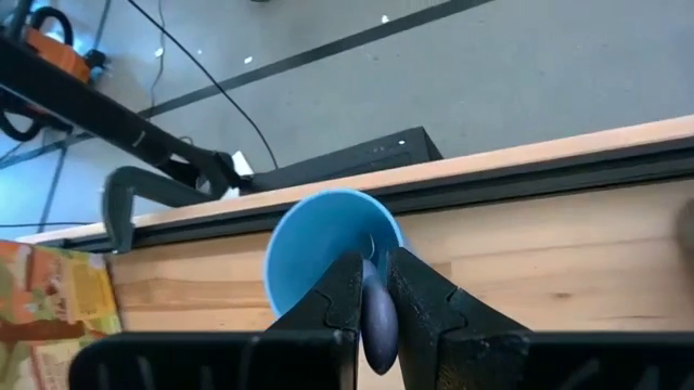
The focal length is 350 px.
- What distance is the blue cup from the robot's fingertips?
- 9.3 cm
